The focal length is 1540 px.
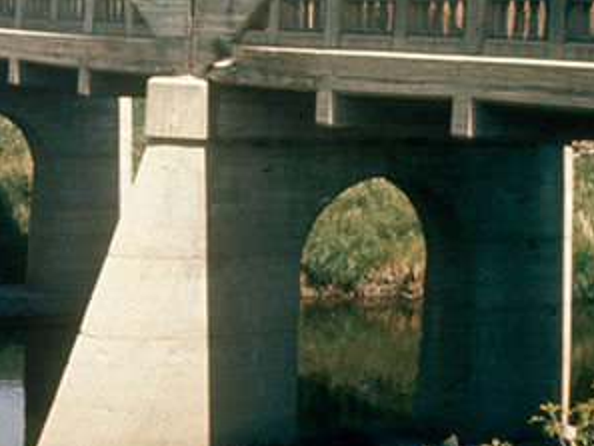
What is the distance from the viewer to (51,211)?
32.4 meters

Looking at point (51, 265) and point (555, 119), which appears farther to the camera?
point (51, 265)

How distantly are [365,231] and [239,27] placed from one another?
17201 mm

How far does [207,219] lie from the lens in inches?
769

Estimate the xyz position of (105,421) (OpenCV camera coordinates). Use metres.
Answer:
(-2.39, 2.46, 19.22)

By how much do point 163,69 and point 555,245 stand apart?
20.6 ft

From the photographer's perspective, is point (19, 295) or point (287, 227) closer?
point (287, 227)

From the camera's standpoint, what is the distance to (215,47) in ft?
65.2

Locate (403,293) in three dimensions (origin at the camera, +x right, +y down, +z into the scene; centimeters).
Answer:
(243, 161, 3555)

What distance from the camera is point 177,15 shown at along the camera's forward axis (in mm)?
20509

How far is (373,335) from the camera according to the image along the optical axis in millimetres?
31931

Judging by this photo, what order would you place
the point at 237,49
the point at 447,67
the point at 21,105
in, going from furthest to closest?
the point at 21,105
the point at 237,49
the point at 447,67

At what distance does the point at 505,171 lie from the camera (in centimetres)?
2214

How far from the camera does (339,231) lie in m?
36.2

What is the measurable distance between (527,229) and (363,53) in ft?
19.8

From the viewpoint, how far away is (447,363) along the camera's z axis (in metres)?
22.5

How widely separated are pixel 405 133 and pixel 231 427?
15.2 feet

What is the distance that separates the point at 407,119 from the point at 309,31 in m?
1.58

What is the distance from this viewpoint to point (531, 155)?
2240 centimetres

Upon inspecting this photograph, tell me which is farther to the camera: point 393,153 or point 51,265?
point 51,265

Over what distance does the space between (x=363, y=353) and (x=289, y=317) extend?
9969 millimetres

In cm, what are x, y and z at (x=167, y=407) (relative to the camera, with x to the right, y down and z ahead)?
(-162, 229, 1930)

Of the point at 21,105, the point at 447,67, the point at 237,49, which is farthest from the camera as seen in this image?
the point at 21,105
